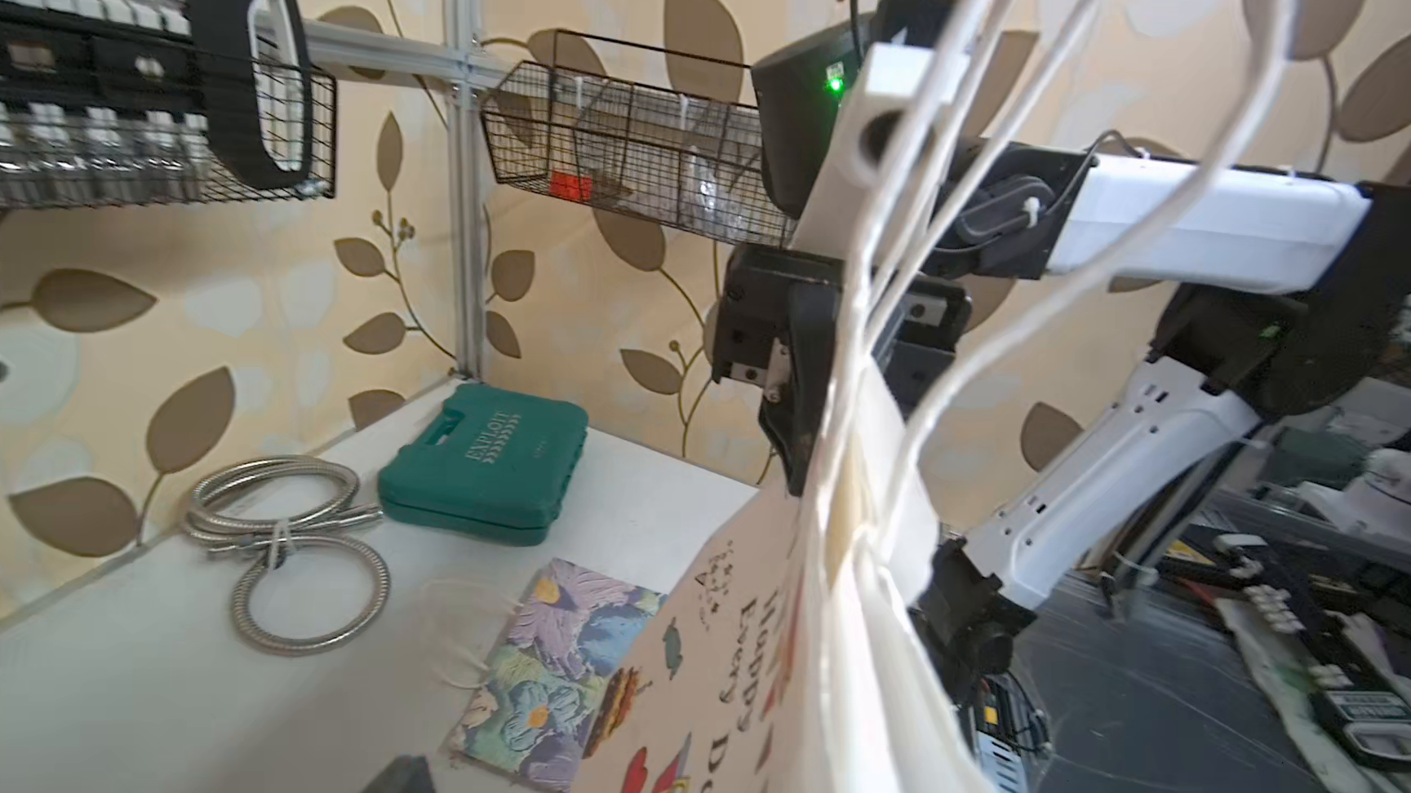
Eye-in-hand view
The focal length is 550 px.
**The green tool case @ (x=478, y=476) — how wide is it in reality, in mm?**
189

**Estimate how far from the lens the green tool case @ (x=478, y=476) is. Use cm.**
61.2

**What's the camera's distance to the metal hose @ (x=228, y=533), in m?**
0.531

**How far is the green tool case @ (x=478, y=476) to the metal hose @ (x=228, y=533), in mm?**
238

